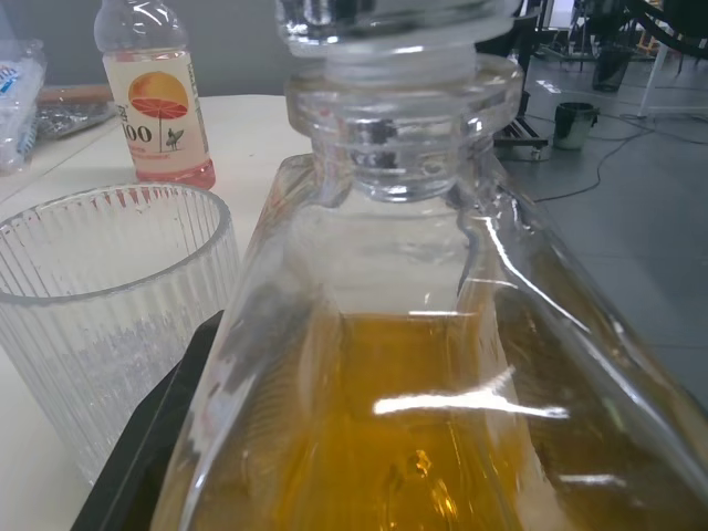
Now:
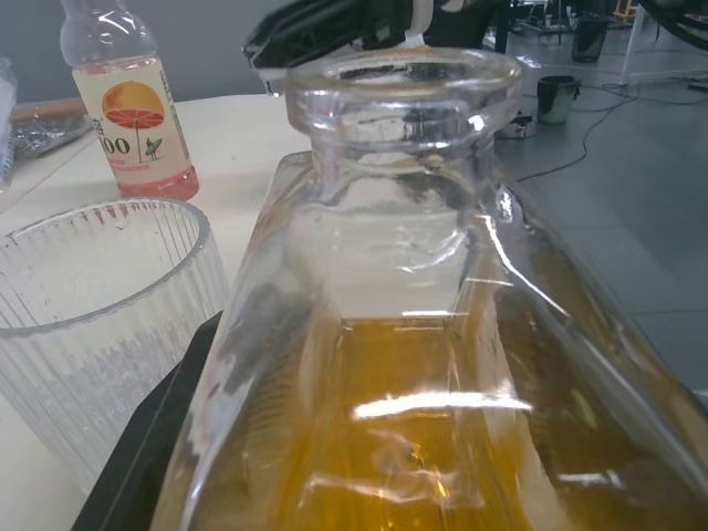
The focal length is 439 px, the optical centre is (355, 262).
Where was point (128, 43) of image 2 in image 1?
[160, 34]
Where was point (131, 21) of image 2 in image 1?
[164, 13]
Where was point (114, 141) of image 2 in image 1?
[137, 128]
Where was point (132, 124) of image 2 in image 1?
[156, 113]
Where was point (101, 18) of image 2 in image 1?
[136, 8]
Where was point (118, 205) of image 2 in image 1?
[141, 188]
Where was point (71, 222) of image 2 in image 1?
[93, 201]
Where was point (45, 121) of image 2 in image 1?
[70, 104]
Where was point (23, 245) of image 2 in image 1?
[45, 219]
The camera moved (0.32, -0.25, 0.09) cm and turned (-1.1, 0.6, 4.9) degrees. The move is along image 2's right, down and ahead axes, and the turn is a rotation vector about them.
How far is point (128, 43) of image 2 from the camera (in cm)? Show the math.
Match in image 1: (160, 34)
Lens distortion: small
Corrected for the turn = (160, 34) rotated by (1.1, -0.6, -4.9) degrees = (133, 40)
Parallax in x = 133 - 128 = 5 px, too small to triangulate
Estimated depth: about 29.0 cm
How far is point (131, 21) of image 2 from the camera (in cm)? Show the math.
Match in image 1: (164, 13)
Lens distortion: small
Corrected for the turn = (164, 13) rotated by (1.1, -0.6, -4.9) degrees = (135, 18)
Parallax in x = 135 - 131 = 4 px, too small to triangulate
Estimated depth: about 29.0 cm
